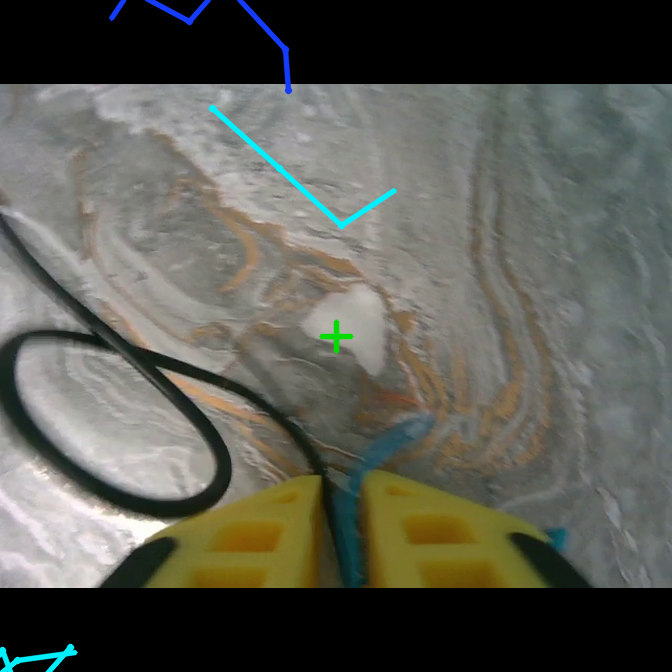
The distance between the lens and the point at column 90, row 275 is 10 centimeters.
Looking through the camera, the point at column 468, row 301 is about 10 centimeters away.
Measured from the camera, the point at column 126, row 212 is 10 centimeters away.
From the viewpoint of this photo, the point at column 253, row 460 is 10 centimeters away.
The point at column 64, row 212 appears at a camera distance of 10 centimeters.
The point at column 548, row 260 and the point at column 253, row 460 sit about 9 centimeters from each other.
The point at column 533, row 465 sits 10 centimeters from the camera.
